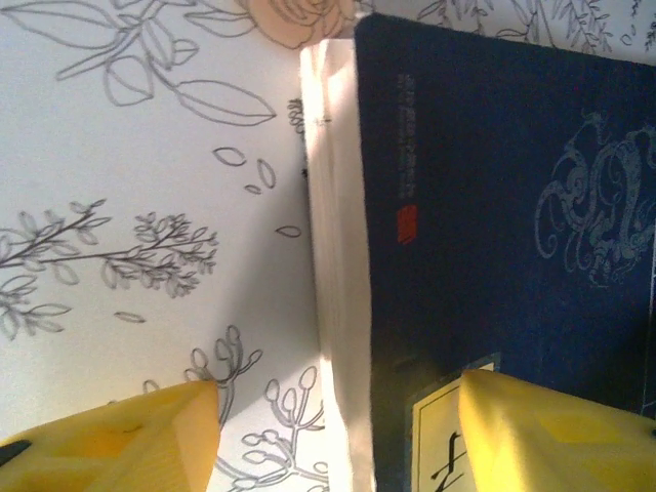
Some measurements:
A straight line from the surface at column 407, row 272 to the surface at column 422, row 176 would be 2.1 centimetres long.
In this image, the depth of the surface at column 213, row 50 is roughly 8.0 centimetres.
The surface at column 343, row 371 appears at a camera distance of 8.6 centimetres.
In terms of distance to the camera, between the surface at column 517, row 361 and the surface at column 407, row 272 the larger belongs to the surface at column 517, row 361.
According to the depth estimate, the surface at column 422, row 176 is 8.6 centimetres from the camera.
